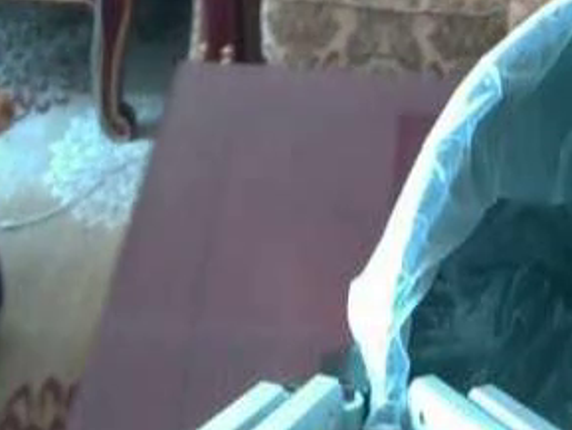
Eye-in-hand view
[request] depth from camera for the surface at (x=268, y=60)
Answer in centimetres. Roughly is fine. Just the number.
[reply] 147
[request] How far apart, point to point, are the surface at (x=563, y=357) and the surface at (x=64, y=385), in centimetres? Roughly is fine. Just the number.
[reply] 117
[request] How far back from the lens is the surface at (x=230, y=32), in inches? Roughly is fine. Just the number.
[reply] 58
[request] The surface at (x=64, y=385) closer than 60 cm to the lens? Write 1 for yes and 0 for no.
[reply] 0
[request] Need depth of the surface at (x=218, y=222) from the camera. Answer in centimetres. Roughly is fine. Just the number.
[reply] 81
